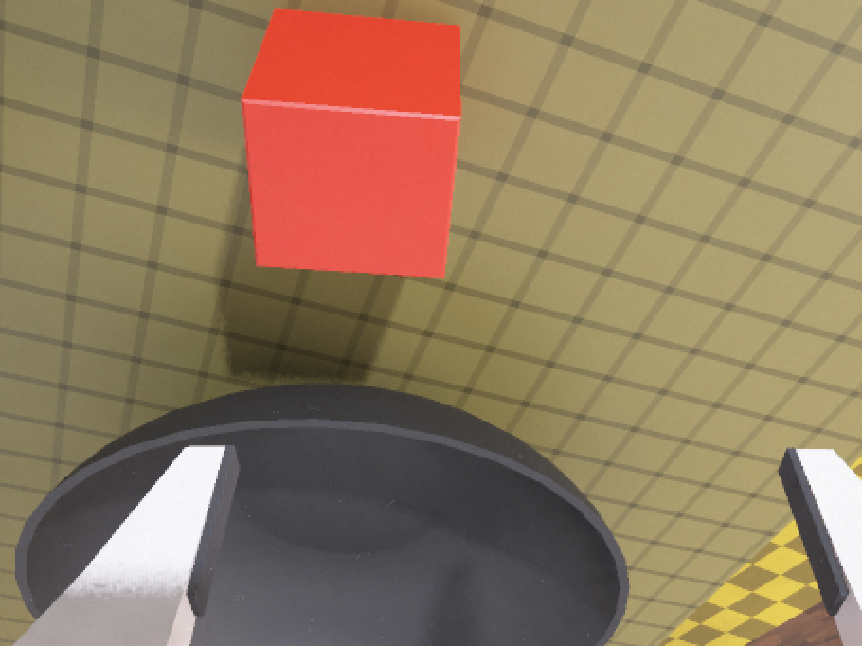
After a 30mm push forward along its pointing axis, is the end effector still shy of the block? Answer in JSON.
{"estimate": true}
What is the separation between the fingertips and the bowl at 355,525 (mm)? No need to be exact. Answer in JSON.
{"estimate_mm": 194}
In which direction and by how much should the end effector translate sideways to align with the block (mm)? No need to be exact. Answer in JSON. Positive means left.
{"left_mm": 29}
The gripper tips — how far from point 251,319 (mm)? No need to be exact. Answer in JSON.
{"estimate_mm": 135}
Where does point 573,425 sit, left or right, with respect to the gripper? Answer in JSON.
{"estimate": "right"}
